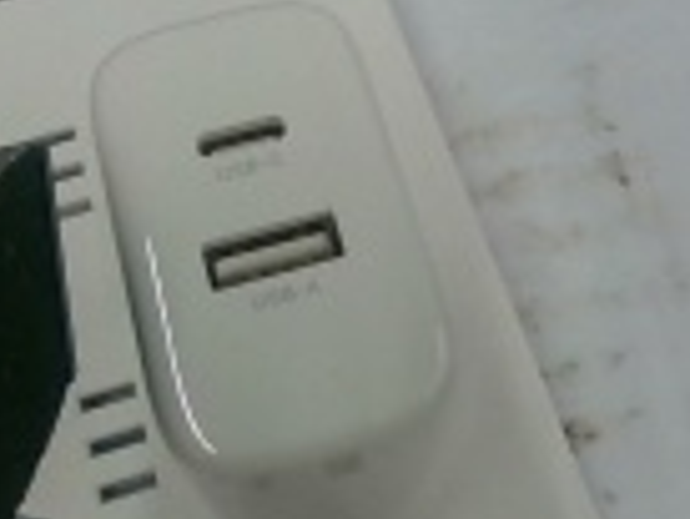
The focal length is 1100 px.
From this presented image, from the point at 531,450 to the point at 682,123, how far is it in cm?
8.2

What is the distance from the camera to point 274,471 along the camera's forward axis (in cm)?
9.3

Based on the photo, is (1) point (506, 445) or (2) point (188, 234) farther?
(1) point (506, 445)

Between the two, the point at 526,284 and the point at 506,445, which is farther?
the point at 526,284

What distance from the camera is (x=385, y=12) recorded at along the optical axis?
17.1 centimetres

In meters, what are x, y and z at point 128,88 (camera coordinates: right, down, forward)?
(-0.021, -0.017, 0.109)

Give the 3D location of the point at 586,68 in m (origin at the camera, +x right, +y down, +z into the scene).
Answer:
(0.044, -0.035, 0.200)

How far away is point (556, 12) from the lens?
206 millimetres

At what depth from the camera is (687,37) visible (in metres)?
0.202

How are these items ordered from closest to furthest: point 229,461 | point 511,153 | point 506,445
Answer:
point 229,461
point 506,445
point 511,153

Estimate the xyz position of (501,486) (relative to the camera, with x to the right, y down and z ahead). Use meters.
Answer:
(0.020, 0.029, 0.138)

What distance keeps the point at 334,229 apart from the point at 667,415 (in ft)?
0.303

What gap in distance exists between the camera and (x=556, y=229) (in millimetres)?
186

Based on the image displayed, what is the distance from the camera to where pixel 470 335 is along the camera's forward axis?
147 millimetres

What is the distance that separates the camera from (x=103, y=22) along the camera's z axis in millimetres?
172

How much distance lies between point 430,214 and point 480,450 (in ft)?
0.114

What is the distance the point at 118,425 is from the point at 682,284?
95 mm

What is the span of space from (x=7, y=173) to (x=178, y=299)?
0.019 meters

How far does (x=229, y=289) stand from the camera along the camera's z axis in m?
0.098

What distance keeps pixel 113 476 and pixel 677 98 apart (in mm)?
120

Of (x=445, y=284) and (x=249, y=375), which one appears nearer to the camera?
(x=249, y=375)

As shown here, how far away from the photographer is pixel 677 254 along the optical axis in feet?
0.602

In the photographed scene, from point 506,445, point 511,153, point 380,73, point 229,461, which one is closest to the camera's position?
point 229,461
